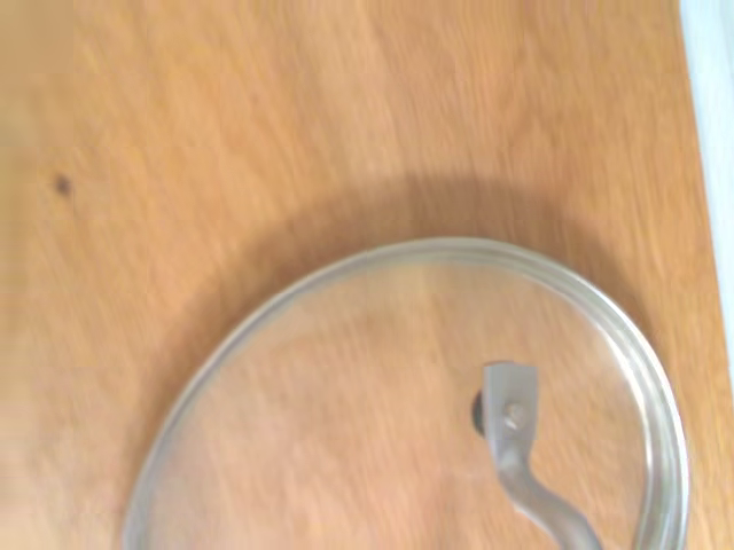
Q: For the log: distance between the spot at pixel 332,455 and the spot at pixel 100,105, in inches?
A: 3.8 in.
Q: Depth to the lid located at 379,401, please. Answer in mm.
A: 174 mm.
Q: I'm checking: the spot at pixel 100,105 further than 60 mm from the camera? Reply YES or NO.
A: YES.
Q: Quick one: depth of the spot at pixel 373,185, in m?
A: 0.167 m.
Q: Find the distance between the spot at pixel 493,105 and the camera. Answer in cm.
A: 17.8 cm.
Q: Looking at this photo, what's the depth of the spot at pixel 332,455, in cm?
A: 17.1 cm.
